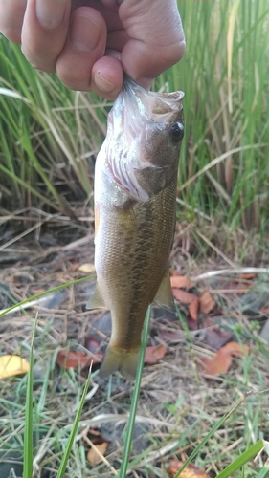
Checking: how far is the dead leaf seen at (x=224, y=358) from my camera right now (mm)? Answer in JSON. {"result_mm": 640}
Give me the range from the camera to the point at (x=77, y=251). Give it in mm. Answer in JSON. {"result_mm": 823}
In this image, is the point at (x=160, y=61) over 300 millimetres away from the camera? Answer in JSON. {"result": true}
